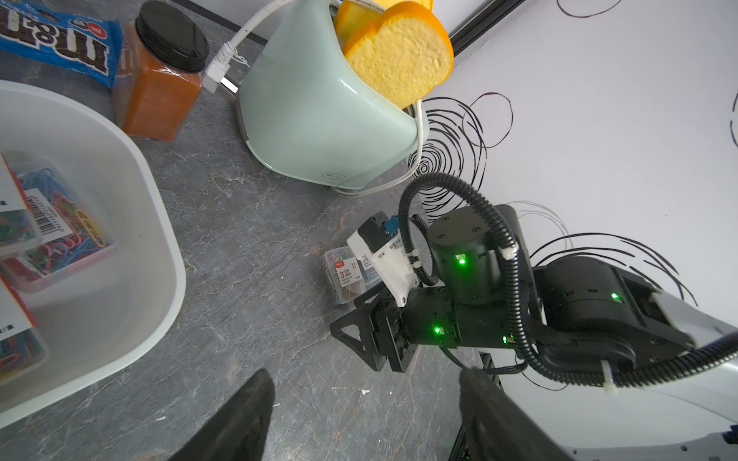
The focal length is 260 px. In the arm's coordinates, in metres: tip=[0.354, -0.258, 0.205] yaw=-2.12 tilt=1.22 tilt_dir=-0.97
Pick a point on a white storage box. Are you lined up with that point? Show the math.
White storage box: pixel (160, 223)
Spot straight below the gripper: (184, 392)
Gap right in the picture ~ -0.065 m
Gap up in the picture ~ 0.091 m
Picture right, in the arm's axes = (cos(yaw), sin(yaw)) = (cos(-2.12), sin(-2.12)) = (-0.522, -0.853)
Picture up, in the arm's axes = (-sin(yaw), cos(yaw)) = (0.853, -0.522)
Move = gap right * picture right + gap up * picture up = -0.065 * (-0.522, -0.853) + 0.091 * (0.853, -0.522) = (0.112, 0.008) m
Target = tip + move = (0.354, -0.258) + (0.112, 0.008) = (0.466, -0.250) m
Distance to move = sqrt(0.112**2 + 0.008**2) = 0.112 m
Lined up (within 0.02 m)? 0.112 >= 0.02, so no
